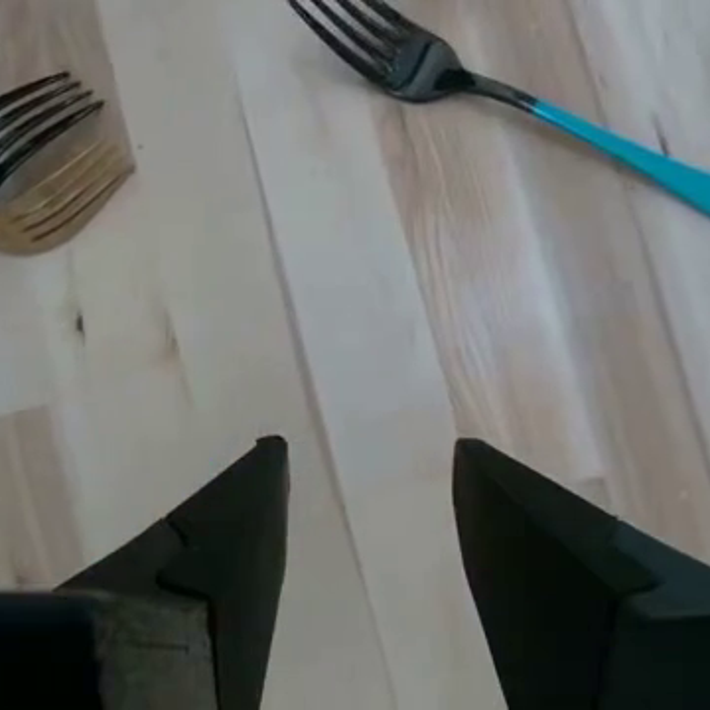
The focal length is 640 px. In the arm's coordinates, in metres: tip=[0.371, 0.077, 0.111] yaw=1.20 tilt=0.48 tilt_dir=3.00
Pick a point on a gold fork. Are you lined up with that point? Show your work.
Gold fork: pixel (30, 225)
Going straight down, the gripper lands at: (386, 448)
Offset right in the picture ≈ -0.124 m
Offset up in the picture ≈ 0.078 m
Picture right, in the arm's axes = (cos(yaw), sin(yaw)) = (cos(1.20), sin(1.20)) = (0.362, 0.932)
Picture up, in the arm's axes = (-sin(yaw), cos(yaw)) = (-0.932, 0.362)
Move = offset right × picture right + offset up × picture up = -0.124 × (0.362, 0.932) + 0.078 × (-0.932, 0.362) = (-0.118, -0.087) m
Goal = tip + move = (0.371, 0.077) + (-0.118, -0.087) = (0.253, -0.010) m
Distance to move = √((-0.118)² + (-0.087)²) = 0.147 m
Lined up (within 0.02 m)? 0.147 ≥ 0.02, so no
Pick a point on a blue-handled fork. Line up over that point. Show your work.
Blue-handled fork: pixel (397, 56)
Going straight down, the gripper lands at: (386, 448)
Offset right in the picture ≈ 0.006 m
Offset up in the picture ≈ 0.137 m
Picture right, in the arm's axes = (cos(yaw), sin(yaw)) = (cos(1.20), sin(1.20)) = (0.362, 0.932)
Picture up, in the arm's axes = (-sin(yaw), cos(yaw)) = (-0.932, 0.362)
Move = offset right × picture right + offset up × picture up = 0.006 × (0.362, 0.932) + 0.137 × (-0.932, 0.362) = (-0.126, 0.055) m
Goal = tip + move = (0.371, 0.077) + (-0.126, 0.055) = (0.245, 0.132) m
Distance to move = √((-0.126)² + 0.055²) = 0.137 m
Lined up to begin with (within 0.02 m)? 0.137 ≥ 0.02, so no
